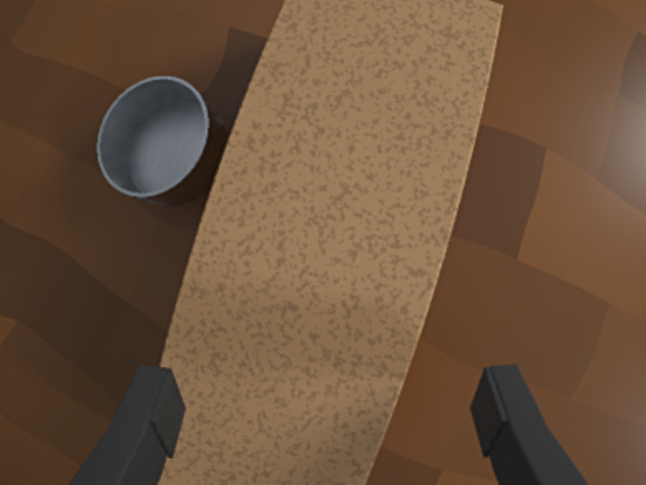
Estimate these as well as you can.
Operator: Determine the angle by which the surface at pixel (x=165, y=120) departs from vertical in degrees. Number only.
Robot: 90
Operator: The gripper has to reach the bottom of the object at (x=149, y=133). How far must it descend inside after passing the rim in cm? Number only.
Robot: 2.9
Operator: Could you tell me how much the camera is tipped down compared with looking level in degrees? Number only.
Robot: 83
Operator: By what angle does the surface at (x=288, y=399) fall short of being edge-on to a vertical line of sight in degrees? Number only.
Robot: 90
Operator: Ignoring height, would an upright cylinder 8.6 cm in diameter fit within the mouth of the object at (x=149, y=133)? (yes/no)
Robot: no
